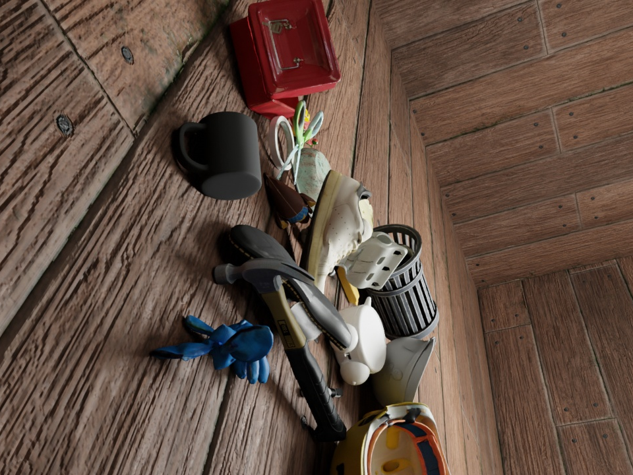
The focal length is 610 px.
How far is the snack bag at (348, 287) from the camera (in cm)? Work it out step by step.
Opposite edges: (340, 266), (356, 305)
Actual size across the view ≈ 8.6 cm
Apparent size = sqrt((356 - 340)^2 + (305 - 266)^2) = 42 px
Depth = focal length * actual size / apparent size = 610 * 8.6 / 42 = 124.9 cm
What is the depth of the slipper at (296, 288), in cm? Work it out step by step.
Opposite edges: (233, 226), (353, 342)
Actual size across the view ≈ 23.4 cm
Apparent size = sqrt((353 - 233)^2 + (342 - 226)^2) = 167 px
Depth = focal length * actual size / apparent size = 610 * 23.4 / 167 = 85.5 cm
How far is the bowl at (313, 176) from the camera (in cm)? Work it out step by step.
Opposite edges: (319, 151), (300, 193)
Actual size across the view ≈ 9.1 cm
Apparent size = sqrt((319 - 300)^2 + (193 - 151)^2) = 46 px
Depth = focal length * actual size / apparent size = 610 * 9.1 / 46 = 120.7 cm
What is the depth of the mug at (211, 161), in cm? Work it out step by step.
Opposite edges: (174, 156), (259, 156)
Actual size across the view ≈ 10.8 cm
Apparent size = 259 - 174 = 85 px
Depth = focal length * actual size / apparent size = 610 * 10.8 / 85 = 77.5 cm
